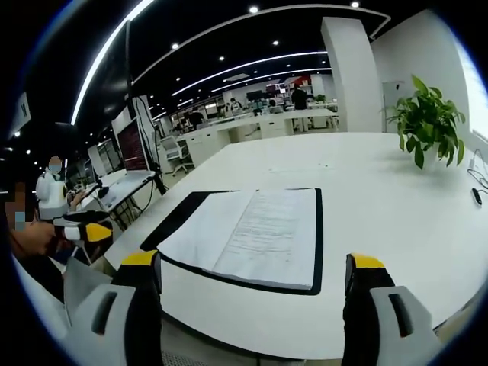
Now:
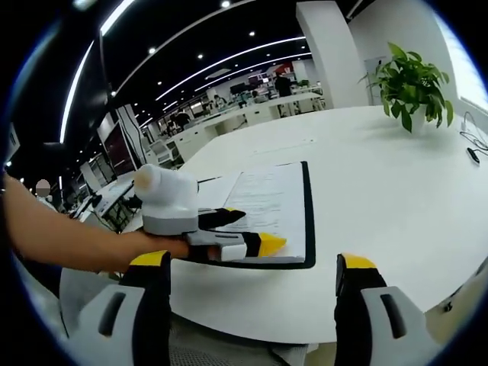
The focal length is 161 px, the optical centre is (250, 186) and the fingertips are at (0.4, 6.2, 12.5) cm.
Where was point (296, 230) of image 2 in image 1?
[306, 260]
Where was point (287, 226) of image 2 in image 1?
[298, 254]
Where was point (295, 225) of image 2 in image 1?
[306, 255]
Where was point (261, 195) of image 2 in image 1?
[275, 219]
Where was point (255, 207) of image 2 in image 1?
[269, 231]
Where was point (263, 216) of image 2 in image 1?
[276, 242]
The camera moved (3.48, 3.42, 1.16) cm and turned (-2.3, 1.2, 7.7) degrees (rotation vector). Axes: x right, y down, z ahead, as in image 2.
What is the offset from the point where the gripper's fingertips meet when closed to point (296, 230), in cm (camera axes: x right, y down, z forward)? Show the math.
Match in image 1: (306, 260)
Lens distortion: too large to triangulate
Estimated depth ≈ 24.7 cm
Right of the camera ≈ 7.5 cm
Down from the camera ≈ 7.1 cm
From the fingertips = (right, down, depth) − fingertips = (7.5, 7.1, 24.7) − (0.4, 6.2, 12.5) = (7.1, 0.9, 12.2) cm
Would closing now pinch that exact spot? no
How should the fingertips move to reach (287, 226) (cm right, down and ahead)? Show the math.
Match in image 1: (298, 254)
Lens distortion: too large to triangulate
Estimated depth ≈ 26.2 cm
Right of the camera ≈ 6.2 cm
Down from the camera ≈ 6.7 cm
From the fingertips = (right, down, depth) − fingertips = (6.2, 6.7, 26.2) − (0.4, 6.2, 12.5) = (5.8, 0.5, 13.7) cm
Would closing now pinch that exact spot? no
